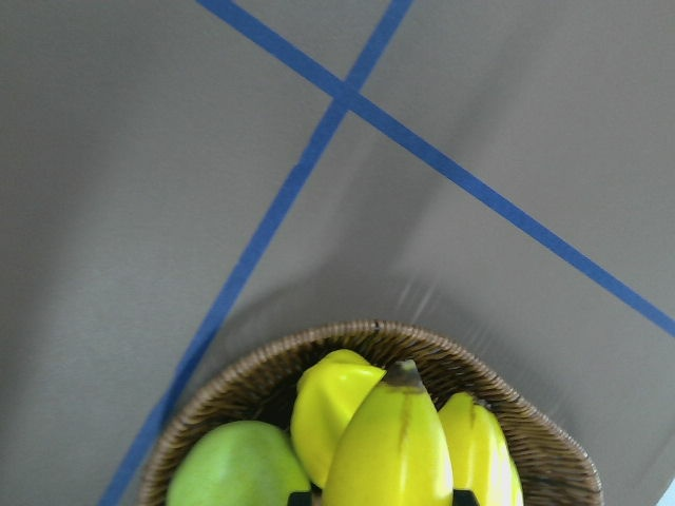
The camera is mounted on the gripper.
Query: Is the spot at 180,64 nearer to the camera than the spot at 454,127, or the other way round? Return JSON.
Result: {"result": "spot at 180,64"}
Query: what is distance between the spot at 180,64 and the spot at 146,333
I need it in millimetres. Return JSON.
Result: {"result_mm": 142}
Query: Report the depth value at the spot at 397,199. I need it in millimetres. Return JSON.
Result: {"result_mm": 285}
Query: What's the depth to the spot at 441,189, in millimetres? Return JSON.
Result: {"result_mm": 290}
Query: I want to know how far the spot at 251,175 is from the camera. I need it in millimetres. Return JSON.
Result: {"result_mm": 261}
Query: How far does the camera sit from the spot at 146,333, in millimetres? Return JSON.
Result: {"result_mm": 266}
